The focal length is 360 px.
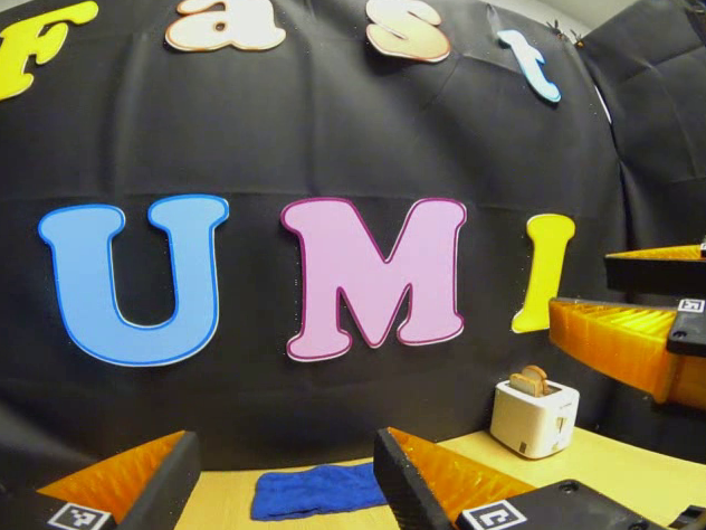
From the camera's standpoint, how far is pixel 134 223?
0.50 metres

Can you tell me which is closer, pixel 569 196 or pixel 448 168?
pixel 448 168

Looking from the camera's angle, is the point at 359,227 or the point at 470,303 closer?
the point at 359,227

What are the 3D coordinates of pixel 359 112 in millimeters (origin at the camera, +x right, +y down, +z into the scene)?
(22, -316, 612)

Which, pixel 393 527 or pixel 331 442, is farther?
pixel 331 442

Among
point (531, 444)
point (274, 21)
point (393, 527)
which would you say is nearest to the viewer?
point (393, 527)

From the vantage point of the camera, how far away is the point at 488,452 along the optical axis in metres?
0.71

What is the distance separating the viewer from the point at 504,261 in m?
0.73

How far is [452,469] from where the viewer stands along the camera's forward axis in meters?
0.11

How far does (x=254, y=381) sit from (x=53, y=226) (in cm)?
46.6

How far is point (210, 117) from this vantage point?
1.740ft

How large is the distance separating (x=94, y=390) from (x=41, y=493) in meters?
0.60

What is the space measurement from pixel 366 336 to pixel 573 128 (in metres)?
0.84

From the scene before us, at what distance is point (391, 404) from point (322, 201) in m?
0.47

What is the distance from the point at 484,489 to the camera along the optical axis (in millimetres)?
88

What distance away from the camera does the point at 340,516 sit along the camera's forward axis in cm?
49.5

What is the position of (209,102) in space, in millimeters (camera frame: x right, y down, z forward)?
(-232, -322, 529)

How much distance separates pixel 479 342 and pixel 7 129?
1098 millimetres

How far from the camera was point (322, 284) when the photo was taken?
598 millimetres

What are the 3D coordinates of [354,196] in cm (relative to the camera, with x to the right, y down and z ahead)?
(0.5, -13.3, 61.3)

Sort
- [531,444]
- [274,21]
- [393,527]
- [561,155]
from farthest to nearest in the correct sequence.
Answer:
1. [561,155]
2. [531,444]
3. [274,21]
4. [393,527]

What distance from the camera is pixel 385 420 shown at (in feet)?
2.28

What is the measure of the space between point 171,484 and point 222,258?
490 millimetres
